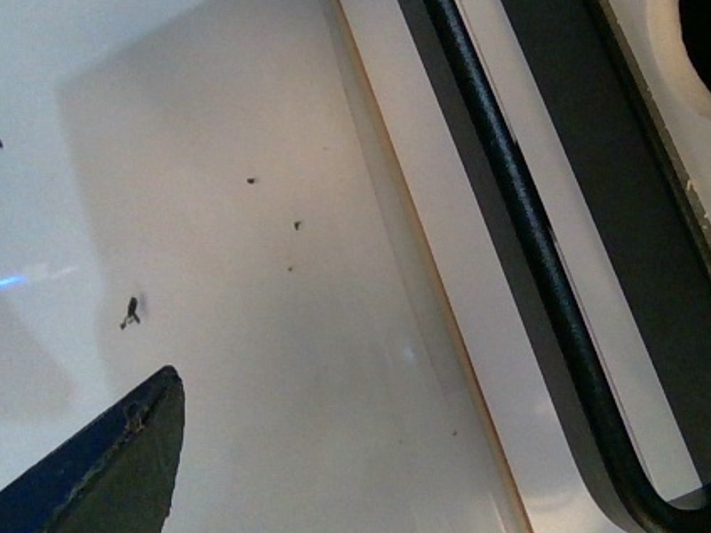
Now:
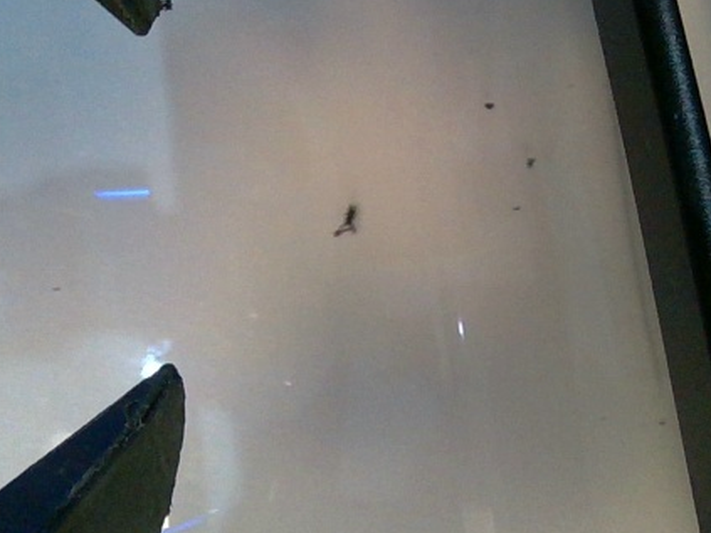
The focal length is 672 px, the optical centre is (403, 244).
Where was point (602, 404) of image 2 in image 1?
[399, 428]
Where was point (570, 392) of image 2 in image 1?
[367, 424]
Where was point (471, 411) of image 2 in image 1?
[277, 461]
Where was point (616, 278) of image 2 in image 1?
[393, 312]
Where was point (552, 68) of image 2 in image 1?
[305, 136]
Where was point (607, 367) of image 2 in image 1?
[398, 394]
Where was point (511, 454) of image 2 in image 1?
[322, 493]
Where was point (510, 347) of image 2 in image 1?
[304, 395]
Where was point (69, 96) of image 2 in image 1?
out of view
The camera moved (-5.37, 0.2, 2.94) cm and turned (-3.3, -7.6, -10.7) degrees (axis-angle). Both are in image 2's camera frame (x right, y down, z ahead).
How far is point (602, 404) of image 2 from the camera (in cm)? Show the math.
Same point in image 1: (399, 428)
Lens distortion: small
Without the rotation = (399, 428) rotated by (3.3, 7.6, 10.7) degrees = (457, 392)
Parallax in x = 457 - 602 = -145 px
Pixels from centre = 457 - 403 = 54 px
Depth = (focal length × move right - pixels from centre × move ahead) / parallax = (672 × (-5.37) - 54 × 2.94) / (-145) = (-3608.64 - 158.76) / (-145) = -3767.4 / (-145) = 26.0 cm
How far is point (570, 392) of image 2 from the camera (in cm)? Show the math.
Same point in image 1: (367, 424)
Lens distortion: small
Without the rotation = (367, 424) rotated by (3.3, 7.6, 10.7) degrees = (427, 382)
Parallax in x = 427 - 570 = -143 px
Pixels from centre = 427 - 403 = 24 px
Depth = (focal length × move right - pixels from centre × move ahead) / parallax = (672 × (-5.37) - 24 × 2.94) / (-143) = (-3608.64 - 70.56) / (-143) = -3679.2 / (-143) = 25.7 cm
